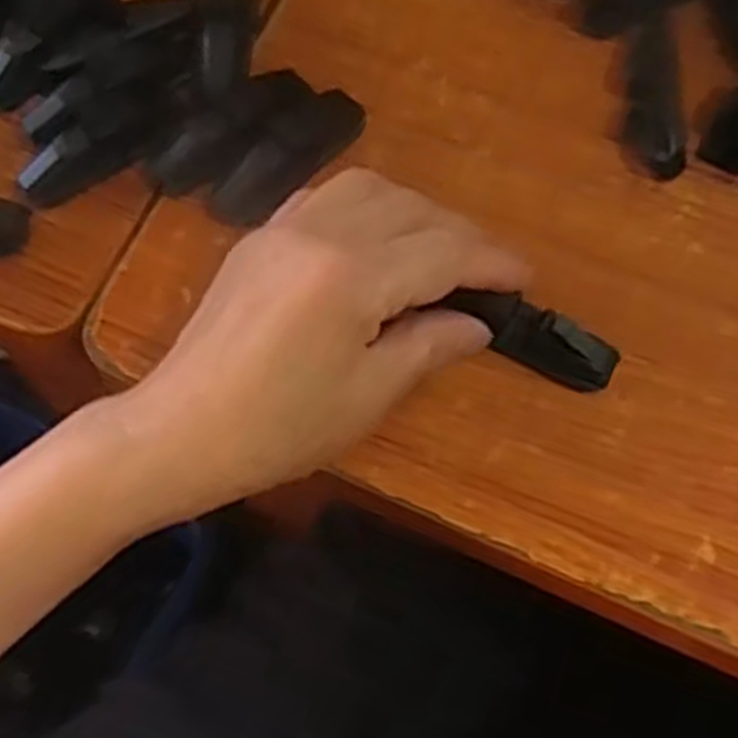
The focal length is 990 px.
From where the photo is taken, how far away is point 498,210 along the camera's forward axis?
1.331ft

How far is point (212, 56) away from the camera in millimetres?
409

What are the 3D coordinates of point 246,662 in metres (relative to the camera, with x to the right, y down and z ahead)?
(-0.054, 0.128, 0.433)

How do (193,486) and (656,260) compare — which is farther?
(656,260)

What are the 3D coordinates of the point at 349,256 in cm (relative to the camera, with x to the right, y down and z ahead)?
(-0.6, -3.6, 31.5)

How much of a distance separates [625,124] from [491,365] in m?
0.129

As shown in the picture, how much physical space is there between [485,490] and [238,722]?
0.158 meters

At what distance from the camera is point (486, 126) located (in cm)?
42.3

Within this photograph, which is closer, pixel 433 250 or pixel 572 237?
pixel 433 250

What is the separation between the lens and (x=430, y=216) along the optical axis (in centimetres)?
35.0

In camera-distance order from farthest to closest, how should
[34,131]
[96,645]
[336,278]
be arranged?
[96,645]
[34,131]
[336,278]

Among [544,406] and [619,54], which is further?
[619,54]

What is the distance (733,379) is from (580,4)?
0.602 ft

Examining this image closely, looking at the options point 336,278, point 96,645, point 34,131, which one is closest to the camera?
point 336,278

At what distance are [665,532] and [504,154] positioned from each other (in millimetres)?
166

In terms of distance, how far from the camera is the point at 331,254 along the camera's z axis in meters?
0.314

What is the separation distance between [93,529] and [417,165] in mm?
201

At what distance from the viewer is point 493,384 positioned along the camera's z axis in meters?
0.368

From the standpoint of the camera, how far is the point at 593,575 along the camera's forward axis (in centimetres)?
35.0

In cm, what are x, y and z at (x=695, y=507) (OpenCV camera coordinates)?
(11.5, 4.9, 36.0)

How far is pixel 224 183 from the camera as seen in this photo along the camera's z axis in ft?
1.286

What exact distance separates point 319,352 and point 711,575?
0.517 ft

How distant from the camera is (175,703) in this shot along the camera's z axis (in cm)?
42.2
